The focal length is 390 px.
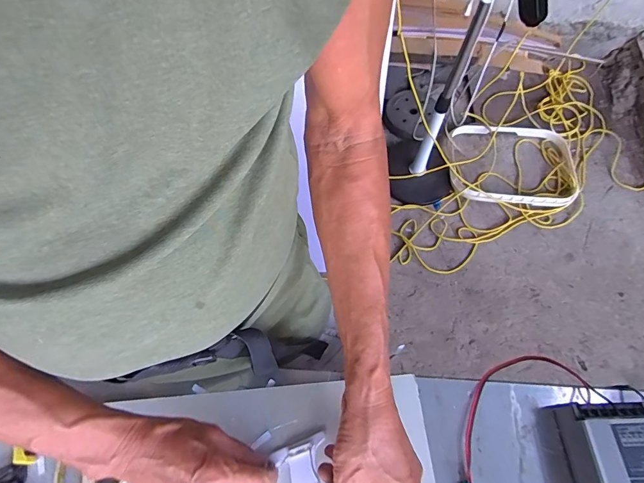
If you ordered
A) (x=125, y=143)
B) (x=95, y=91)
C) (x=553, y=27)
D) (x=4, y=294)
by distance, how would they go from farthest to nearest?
(x=553, y=27) → (x=4, y=294) → (x=125, y=143) → (x=95, y=91)

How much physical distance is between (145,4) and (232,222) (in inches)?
5.65

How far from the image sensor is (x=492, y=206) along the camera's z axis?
1416 mm

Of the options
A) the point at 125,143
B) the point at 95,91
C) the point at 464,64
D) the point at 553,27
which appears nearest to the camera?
the point at 95,91

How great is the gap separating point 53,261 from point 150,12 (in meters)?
0.156

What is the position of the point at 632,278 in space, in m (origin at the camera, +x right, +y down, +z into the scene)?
(1.025, 0.122, 1.326)

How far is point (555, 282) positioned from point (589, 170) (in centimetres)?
50.8

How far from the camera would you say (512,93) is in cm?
152.7

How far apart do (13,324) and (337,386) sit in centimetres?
30.2

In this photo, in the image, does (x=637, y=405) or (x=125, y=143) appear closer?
(x=125, y=143)

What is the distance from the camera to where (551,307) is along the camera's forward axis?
1.269 metres

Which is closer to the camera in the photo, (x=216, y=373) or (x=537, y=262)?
(x=216, y=373)

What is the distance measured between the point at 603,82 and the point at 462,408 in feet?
5.715

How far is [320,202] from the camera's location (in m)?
0.365

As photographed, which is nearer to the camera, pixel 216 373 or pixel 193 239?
pixel 193 239

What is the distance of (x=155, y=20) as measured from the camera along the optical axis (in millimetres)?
160

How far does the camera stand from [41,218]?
0.210m

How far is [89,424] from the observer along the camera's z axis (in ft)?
1.037

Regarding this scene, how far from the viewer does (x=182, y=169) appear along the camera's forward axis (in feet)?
0.764

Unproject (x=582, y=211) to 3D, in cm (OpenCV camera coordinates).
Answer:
(91.0, -10.4, 140.4)

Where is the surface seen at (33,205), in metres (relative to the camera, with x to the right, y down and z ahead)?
(-0.157, -0.019, 0.211)

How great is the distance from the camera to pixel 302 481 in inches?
15.46

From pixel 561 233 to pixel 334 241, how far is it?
1.313 metres
